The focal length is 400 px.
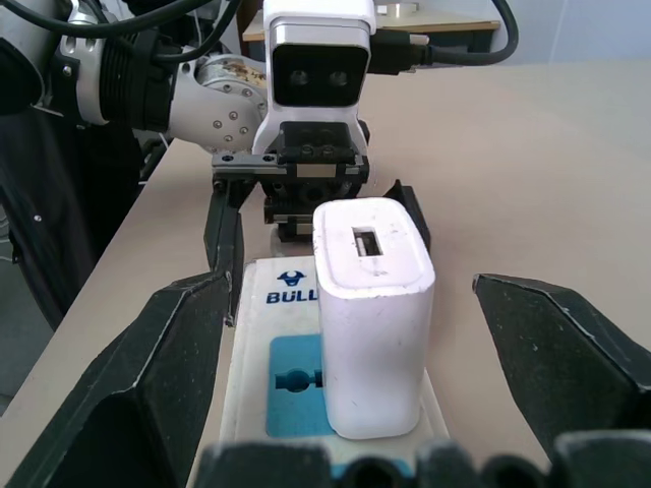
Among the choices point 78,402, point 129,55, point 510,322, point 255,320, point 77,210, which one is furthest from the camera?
point 77,210

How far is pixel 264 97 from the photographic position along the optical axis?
255mm

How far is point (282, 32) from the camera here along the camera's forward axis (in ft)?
0.519

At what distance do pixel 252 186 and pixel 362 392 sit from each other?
0.416 ft

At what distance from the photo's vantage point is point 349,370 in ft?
0.322

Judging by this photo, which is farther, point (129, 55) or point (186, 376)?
point (129, 55)

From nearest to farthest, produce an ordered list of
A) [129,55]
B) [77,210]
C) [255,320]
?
[255,320], [129,55], [77,210]

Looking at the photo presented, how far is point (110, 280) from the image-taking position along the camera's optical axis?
0.225m

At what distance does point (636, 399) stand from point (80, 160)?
933 mm

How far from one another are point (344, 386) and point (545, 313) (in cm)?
5.0

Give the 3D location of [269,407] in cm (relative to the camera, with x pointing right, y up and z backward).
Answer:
(-1.5, -4.8, -11.7)

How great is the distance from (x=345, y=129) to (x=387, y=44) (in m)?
0.043

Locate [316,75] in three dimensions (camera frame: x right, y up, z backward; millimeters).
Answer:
(-1, 74, -176)

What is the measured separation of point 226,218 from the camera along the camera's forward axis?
0.580 feet

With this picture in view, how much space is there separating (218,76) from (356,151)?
10.7 centimetres

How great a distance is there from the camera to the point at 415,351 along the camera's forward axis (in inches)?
3.78

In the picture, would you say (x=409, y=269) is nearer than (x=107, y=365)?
No

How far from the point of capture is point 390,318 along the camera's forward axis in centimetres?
9.0

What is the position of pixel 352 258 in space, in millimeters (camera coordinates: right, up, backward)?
(8, -4, -98)

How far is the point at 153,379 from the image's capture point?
60 mm

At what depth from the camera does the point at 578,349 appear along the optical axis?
0.067 metres

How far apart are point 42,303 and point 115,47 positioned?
951mm

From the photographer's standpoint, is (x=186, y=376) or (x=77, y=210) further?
(x=77, y=210)
